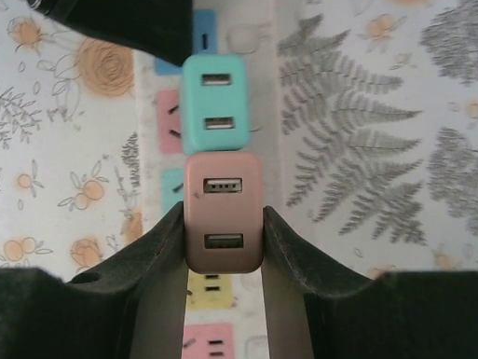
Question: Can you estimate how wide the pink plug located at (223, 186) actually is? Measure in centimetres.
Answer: 2.4 centimetres

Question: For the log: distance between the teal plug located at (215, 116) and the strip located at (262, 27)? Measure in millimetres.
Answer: 76 millimetres

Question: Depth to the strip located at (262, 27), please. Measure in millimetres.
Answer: 196 millimetres

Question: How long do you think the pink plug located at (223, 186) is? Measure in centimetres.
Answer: 3.9 centimetres

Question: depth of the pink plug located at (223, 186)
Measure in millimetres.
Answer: 113 millimetres

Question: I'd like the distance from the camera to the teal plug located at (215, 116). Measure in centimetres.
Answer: 14.8 centimetres

